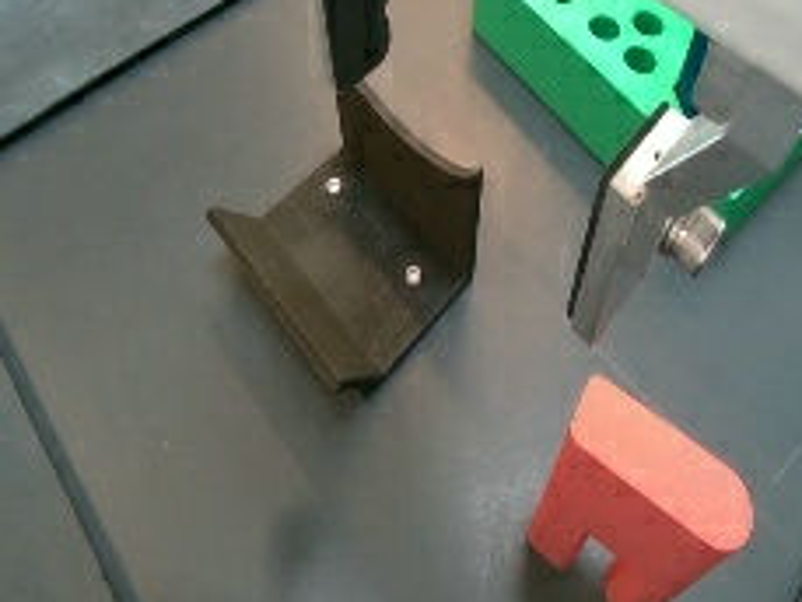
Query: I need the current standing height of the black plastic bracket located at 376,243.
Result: I'd say 6.1 centimeters.
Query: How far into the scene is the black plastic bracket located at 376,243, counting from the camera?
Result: Depth: 34.6 centimeters.
